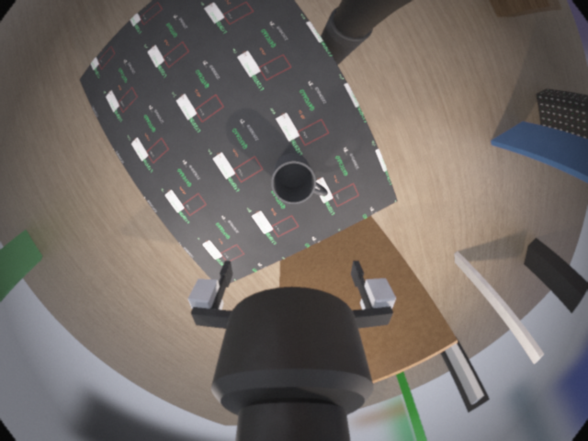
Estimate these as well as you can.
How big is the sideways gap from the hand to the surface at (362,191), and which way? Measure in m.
0.159 m right
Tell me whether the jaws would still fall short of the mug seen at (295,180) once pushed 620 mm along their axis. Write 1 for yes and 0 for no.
0
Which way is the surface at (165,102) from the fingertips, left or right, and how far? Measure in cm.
26.9 cm left
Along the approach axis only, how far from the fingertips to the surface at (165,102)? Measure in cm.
31.3 cm
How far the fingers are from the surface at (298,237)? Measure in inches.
14.4 in
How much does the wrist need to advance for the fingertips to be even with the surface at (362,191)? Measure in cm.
33.1 cm
